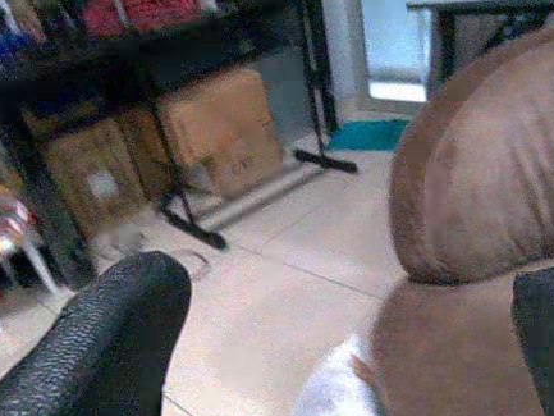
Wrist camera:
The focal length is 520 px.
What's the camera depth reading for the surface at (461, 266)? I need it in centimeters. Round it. 79
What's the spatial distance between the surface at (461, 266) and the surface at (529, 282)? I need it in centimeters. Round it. 74
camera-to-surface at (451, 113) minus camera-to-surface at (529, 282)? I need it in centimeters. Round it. 68
